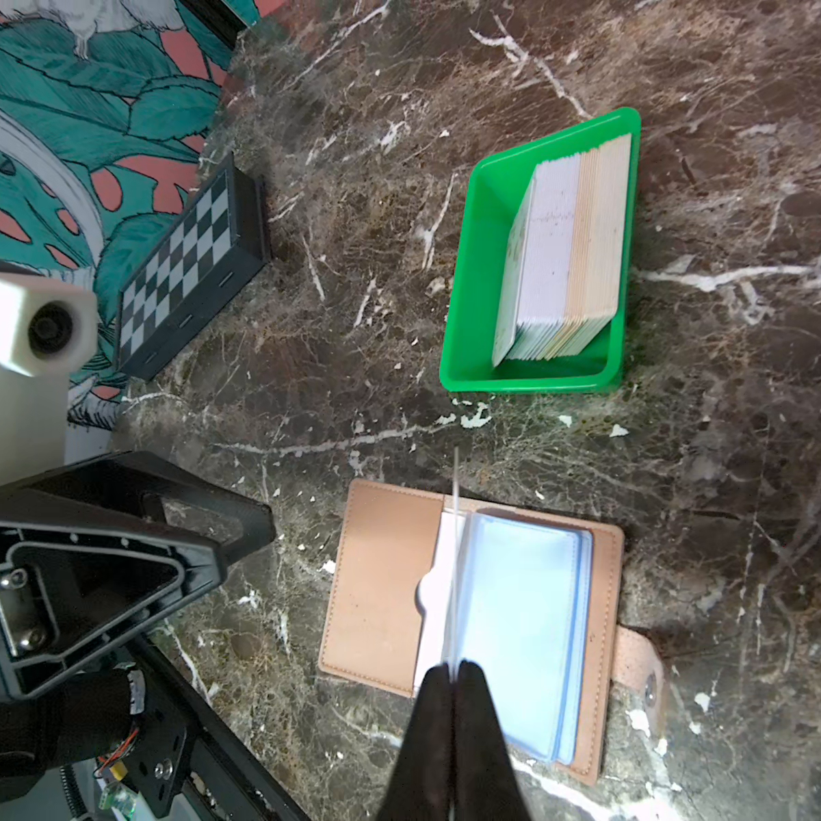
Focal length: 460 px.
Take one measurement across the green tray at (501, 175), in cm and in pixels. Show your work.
True size ≈ 13.2 cm
Edge pixels: (529, 392), (549, 135)
Apparent size = √((549 − 529)² + (392 − 135)²) = 258 px
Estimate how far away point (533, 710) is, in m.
0.21
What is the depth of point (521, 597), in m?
0.23
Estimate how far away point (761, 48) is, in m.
0.23
